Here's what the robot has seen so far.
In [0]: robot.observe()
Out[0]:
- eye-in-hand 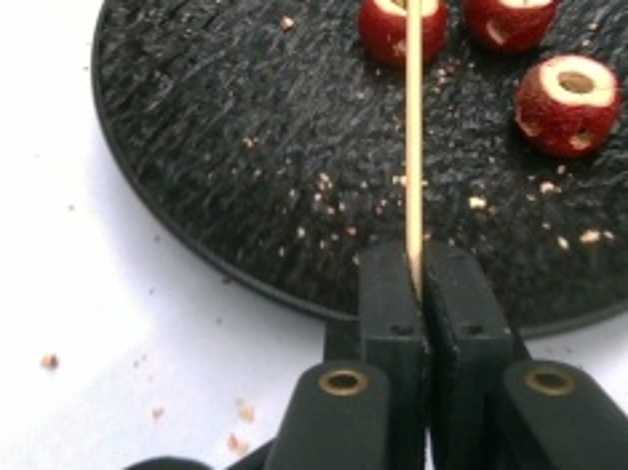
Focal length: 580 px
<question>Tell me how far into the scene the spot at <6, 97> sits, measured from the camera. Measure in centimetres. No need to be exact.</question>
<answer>20</answer>
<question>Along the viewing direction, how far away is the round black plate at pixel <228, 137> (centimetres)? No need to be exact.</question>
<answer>17</answer>
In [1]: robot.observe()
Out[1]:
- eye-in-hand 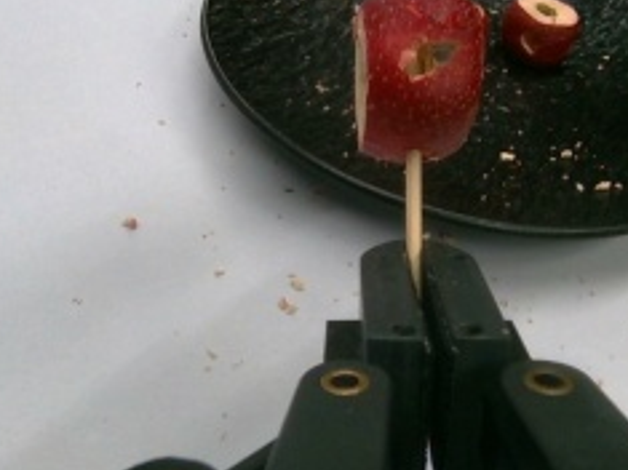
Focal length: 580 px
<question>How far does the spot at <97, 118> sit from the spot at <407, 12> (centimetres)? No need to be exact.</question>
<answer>15</answer>
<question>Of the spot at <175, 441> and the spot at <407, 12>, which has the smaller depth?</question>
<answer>spot at <407, 12></answer>
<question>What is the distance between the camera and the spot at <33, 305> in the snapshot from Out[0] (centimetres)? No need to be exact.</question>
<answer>16</answer>
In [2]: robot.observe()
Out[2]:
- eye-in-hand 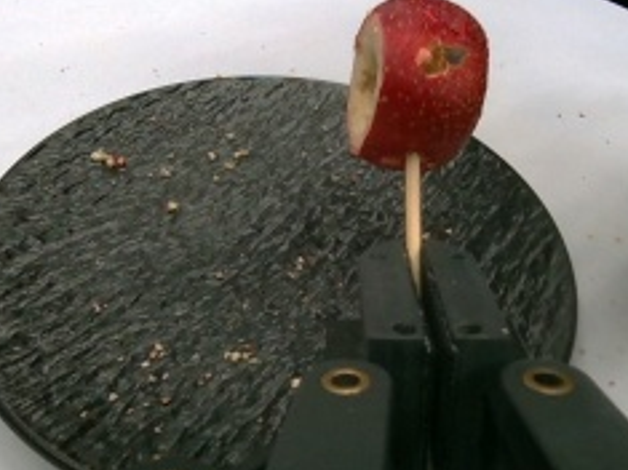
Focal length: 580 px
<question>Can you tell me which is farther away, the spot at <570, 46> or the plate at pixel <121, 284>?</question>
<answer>spot at <570, 46></answer>
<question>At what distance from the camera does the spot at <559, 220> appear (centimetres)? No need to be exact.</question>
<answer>26</answer>
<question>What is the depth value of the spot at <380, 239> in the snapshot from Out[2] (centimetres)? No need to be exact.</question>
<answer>23</answer>
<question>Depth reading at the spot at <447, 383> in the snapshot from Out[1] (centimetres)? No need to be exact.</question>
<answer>8</answer>
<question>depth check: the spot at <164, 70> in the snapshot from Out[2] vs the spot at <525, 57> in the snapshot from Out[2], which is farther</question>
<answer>spot at <525, 57> in the snapshot from Out[2]</answer>
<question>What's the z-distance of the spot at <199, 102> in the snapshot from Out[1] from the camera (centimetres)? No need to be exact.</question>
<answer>22</answer>
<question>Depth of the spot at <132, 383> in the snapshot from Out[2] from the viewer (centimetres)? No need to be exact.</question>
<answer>17</answer>
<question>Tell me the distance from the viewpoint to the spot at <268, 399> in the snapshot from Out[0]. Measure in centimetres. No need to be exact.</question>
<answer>15</answer>
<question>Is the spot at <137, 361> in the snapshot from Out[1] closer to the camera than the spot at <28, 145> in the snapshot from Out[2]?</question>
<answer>yes</answer>
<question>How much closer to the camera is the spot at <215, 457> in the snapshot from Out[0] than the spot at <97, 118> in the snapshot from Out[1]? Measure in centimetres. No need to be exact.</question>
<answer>6</answer>
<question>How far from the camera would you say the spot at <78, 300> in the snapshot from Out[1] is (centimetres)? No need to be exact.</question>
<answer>16</answer>
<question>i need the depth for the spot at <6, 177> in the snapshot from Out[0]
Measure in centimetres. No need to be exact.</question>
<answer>18</answer>
